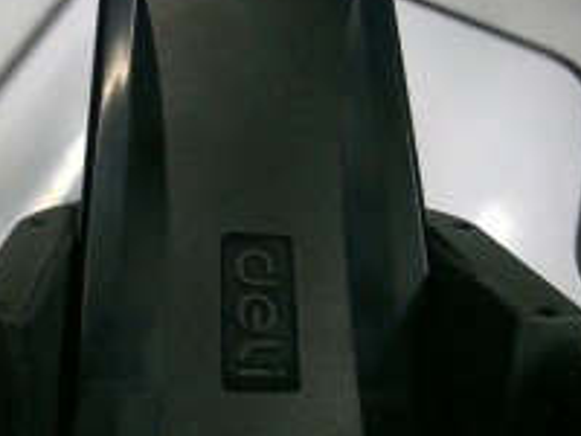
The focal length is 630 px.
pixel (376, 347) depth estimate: 3 inches
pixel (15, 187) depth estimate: 6 inches
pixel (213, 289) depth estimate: 3 inches
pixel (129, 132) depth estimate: 3 inches
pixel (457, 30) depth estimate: 8 inches
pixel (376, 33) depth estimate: 4 inches
